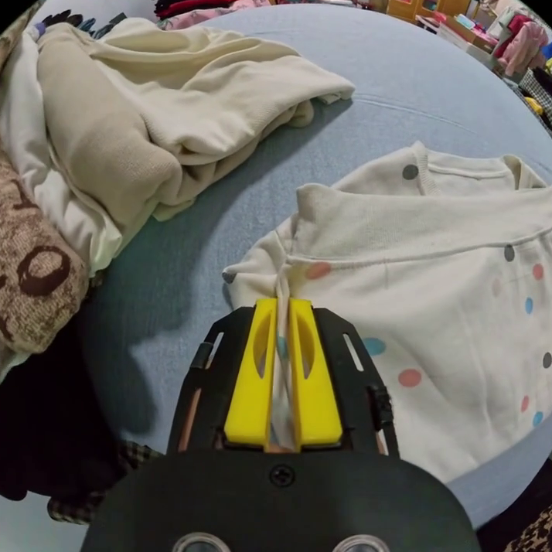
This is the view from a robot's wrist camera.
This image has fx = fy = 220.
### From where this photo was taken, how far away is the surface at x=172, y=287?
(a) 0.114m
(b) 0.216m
b

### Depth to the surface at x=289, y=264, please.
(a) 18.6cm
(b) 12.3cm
a

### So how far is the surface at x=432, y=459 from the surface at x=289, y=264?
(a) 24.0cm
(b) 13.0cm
a

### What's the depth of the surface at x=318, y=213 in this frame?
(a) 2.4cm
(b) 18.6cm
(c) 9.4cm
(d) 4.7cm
b

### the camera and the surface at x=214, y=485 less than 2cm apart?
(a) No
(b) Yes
a

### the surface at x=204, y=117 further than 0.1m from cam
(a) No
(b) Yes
b

